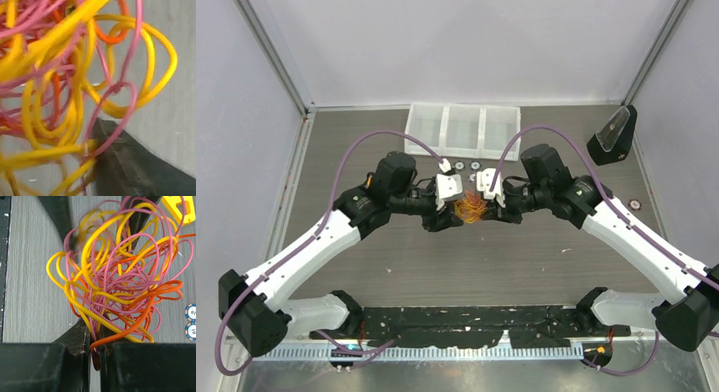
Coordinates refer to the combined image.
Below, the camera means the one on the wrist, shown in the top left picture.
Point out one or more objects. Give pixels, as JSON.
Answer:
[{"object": "cables", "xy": [2, 32]}]

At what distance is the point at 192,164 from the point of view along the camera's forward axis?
37.2 cm

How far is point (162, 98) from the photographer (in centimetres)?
38.0

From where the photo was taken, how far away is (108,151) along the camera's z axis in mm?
129

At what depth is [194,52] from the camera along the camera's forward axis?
0.389 meters

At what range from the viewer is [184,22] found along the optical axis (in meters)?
0.394

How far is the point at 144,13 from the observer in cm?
39.3

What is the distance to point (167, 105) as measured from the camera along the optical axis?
14.94 inches
